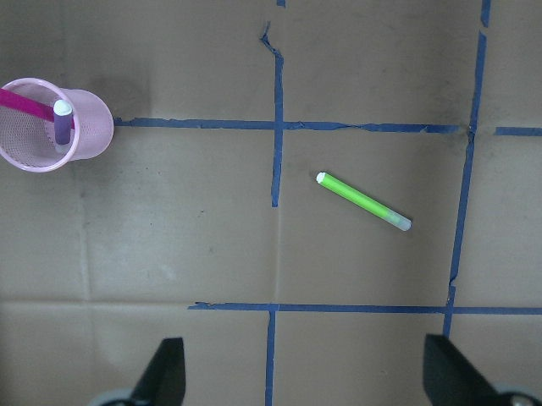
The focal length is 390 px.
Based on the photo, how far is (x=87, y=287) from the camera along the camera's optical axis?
0.515m

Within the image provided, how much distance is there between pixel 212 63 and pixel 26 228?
0.316 meters

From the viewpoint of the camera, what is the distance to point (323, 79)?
1.529 feet

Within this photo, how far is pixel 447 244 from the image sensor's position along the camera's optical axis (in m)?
0.509

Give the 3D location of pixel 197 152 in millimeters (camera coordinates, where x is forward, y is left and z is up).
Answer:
(481, 96, 59)

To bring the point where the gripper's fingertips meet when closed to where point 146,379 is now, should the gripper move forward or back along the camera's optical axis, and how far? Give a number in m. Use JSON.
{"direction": "back", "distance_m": 0.045}

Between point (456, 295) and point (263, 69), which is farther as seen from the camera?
point (456, 295)

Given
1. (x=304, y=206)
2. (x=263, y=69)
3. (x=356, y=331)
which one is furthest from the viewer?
(x=356, y=331)

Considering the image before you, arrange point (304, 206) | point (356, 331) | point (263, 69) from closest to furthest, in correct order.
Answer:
point (263, 69)
point (304, 206)
point (356, 331)

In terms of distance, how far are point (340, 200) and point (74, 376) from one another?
440mm

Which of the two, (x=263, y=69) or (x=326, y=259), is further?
(x=326, y=259)

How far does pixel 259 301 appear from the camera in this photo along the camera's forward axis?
1.713 feet

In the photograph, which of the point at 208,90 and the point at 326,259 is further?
the point at 326,259

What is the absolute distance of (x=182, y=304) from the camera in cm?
52.2

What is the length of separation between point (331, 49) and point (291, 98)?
0.238 feet

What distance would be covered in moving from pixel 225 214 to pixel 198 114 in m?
0.128

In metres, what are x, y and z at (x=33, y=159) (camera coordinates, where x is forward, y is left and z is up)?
(0.406, 0.252, 0.043)

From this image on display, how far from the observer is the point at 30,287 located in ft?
1.688

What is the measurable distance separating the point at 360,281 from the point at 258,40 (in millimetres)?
328

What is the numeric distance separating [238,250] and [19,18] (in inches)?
14.79

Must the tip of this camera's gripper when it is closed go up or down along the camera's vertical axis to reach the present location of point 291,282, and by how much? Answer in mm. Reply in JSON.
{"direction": "down", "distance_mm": 49}

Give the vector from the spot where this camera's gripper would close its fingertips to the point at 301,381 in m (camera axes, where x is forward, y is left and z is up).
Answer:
(0.387, -0.026, -0.193)

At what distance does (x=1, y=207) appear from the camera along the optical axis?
492 millimetres

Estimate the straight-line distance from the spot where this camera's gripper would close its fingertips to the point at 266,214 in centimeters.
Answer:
34.2

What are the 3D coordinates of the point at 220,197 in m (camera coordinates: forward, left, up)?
(0.493, 0.070, 0.004)

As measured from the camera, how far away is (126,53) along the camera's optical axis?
457 mm

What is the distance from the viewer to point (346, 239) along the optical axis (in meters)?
0.506
